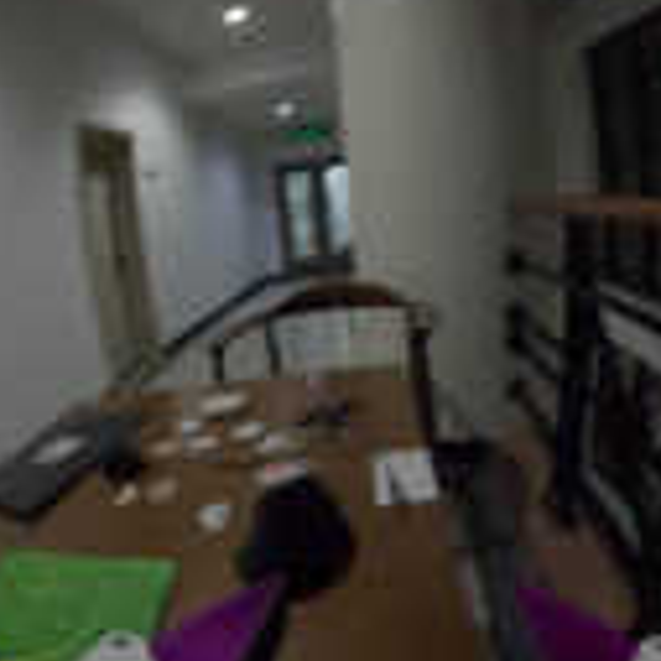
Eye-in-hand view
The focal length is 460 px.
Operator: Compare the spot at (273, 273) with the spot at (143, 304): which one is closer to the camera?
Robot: spot at (143, 304)
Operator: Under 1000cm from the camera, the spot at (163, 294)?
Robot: Yes
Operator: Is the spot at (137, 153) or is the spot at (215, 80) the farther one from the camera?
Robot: spot at (215, 80)
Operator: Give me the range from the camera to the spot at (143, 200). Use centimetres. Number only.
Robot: 397
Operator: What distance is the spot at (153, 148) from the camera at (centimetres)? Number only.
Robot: 416
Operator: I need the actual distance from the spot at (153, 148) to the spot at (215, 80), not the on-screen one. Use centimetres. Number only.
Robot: 135
